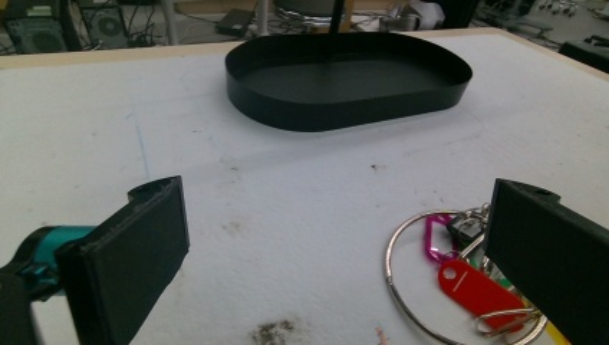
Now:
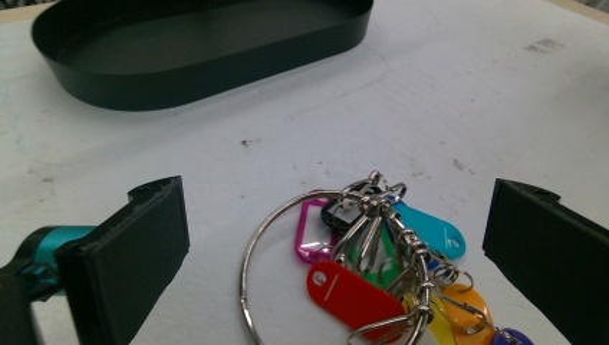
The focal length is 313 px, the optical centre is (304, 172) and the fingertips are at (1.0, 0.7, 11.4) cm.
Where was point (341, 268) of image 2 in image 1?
[469, 266]
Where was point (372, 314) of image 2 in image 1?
[495, 305]
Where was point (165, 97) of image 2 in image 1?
[310, 123]
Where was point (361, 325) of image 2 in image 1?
[484, 312]
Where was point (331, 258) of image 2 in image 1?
[459, 259]
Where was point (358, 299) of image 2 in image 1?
[483, 293]
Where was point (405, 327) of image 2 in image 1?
[527, 319]
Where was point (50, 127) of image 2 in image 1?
[230, 132]
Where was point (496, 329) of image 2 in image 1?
out of view
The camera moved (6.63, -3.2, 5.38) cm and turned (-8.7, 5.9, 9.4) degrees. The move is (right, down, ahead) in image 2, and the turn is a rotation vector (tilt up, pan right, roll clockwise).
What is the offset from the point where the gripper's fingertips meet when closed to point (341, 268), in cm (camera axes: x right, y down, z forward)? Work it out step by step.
Same point in image 1: (469, 266)
Lens distortion: small
Corrected for the turn = (469, 266) rotated by (8.7, -5.9, -9.4) degrees = (434, 190)
Shift in x = 434 - 341 = 93 px
Pixels from centre = 434 - 304 = 130 px
Depth = (focal length * move right - pixels from centre * move ahead) / shift = (313 * 6.63 - 130 * 5.38) / 93 = (2075.19 - 699.4) / 93 = 1375.79 / 93 = 14.8 cm
Right of the camera = (x - centre x) * depth / focal length = (341 - 304) * 14.8 / 313 = 1.7 cm
Down from the camera = (y - centre y) * depth / focal length = (268 - 172) * 14.8 / 313 = 4.5 cm
From the fingertips = (right, down, depth) - fingertips = (1.7, 4.5, 14.8) - (1.0, 0.7, 11.4) = (0.7, 3.8, 3.4) cm
Between the fingers? no
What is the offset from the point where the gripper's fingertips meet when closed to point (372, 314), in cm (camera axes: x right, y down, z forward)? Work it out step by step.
Same point in image 1: (495, 305)
Lens distortion: small
Corrected for the turn = (495, 305) rotated by (8.7, -5.9, -9.4) degrees = (460, 220)
Shift in y = 220 - 314 = -94 px
Pixels from centre = 220 - 172 = 48 px
Depth = (focal length * move down - pixels from centre * move ahead) / shift = (313 * (-3.2) - 48 * 5.38) / (-94) = (-1001.6 - 258.24) / (-94) = -1259.84 / (-94) = 13.4 cm
Right of the camera = (x - centre x) * depth / focal length = (372 - 304) * 13.4 / 313 = 2.9 cm
Down from the camera = (y - centre y) * depth / focal length = (314 - 172) * 13.4 / 313 = 6.1 cm
From the fingertips = (right, down, depth) - fingertips = (2.9, 6.1, 13.4) - (1.0, 0.7, 11.4) = (1.9, 5.4, 2.0) cm
Between the fingers? no
